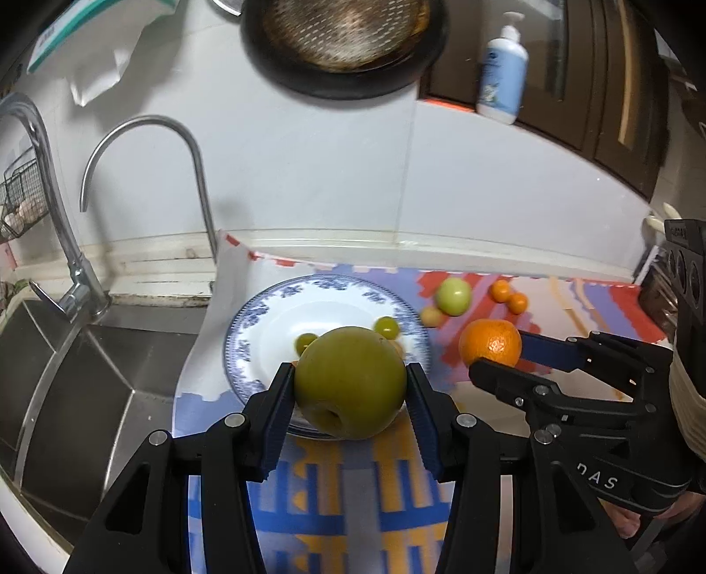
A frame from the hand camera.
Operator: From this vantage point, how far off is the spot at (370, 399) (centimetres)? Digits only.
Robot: 9.4
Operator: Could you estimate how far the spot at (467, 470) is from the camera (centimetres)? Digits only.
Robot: 5.4
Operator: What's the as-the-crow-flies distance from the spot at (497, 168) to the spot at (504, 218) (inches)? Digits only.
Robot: 3.3
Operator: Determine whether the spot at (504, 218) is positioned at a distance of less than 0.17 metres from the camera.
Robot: no
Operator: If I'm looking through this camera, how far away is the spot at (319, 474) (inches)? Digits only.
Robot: 7.2
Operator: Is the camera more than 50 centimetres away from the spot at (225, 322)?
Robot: no
